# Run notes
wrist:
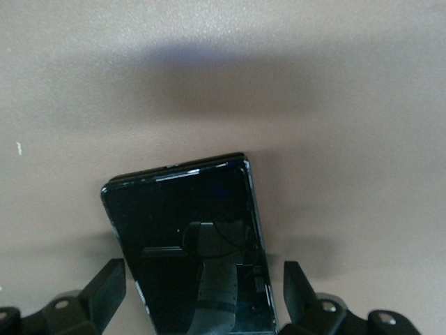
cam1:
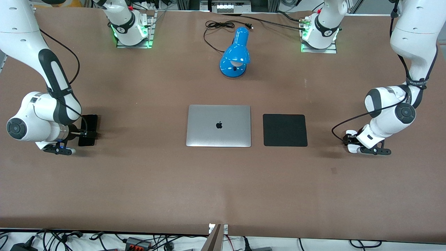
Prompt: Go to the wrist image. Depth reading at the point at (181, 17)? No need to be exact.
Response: 11 cm

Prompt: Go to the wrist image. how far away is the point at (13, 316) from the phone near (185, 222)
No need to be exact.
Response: 7 cm

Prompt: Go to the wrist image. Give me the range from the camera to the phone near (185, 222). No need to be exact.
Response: 13 cm

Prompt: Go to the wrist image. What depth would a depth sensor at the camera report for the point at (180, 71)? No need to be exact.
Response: 12 cm

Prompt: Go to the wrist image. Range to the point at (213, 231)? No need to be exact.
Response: 13 cm

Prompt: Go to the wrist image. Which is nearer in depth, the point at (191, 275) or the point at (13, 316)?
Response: the point at (13, 316)

